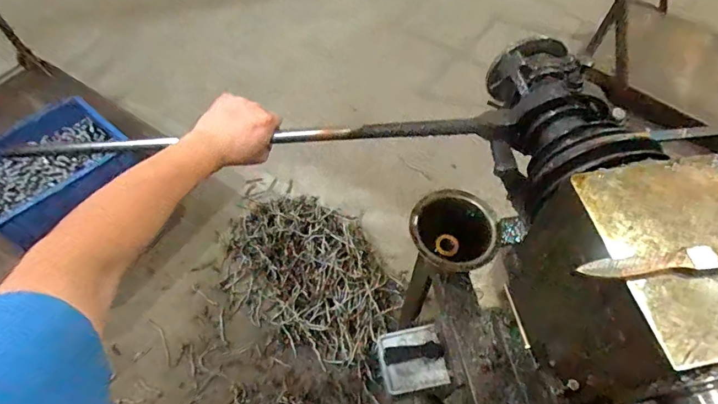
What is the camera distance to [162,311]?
4.391 feet

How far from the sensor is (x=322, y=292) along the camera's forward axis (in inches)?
51.66

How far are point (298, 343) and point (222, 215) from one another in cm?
58.3

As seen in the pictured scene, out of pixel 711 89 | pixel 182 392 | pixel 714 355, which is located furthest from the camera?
pixel 711 89

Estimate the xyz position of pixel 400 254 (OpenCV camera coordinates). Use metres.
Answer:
(0.147, 0.187, 1.514)

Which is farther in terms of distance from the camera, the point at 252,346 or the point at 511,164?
the point at 252,346

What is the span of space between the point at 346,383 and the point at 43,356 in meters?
1.06

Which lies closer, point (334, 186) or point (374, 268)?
point (374, 268)

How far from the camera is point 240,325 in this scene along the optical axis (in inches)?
53.25

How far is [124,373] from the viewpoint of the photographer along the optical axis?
1.26 meters

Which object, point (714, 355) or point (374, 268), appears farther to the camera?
point (374, 268)

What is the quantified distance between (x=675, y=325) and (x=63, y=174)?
1.48m

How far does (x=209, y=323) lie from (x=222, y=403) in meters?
0.25

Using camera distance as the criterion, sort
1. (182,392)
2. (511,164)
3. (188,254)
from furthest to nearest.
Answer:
(188,254)
(182,392)
(511,164)

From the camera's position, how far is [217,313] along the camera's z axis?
136.6 cm

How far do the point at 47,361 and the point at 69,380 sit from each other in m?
0.02

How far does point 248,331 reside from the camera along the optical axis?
4.415 ft

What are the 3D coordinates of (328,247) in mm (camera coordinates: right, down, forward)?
(-96, 145, 1346)

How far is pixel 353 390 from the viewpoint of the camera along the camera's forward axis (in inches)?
48.22

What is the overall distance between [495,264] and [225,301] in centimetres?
100.3

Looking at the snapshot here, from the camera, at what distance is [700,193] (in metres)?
0.38

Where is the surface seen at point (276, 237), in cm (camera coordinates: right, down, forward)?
(-27.6, 12.0, 142.3)

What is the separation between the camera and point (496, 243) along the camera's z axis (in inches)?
24.94
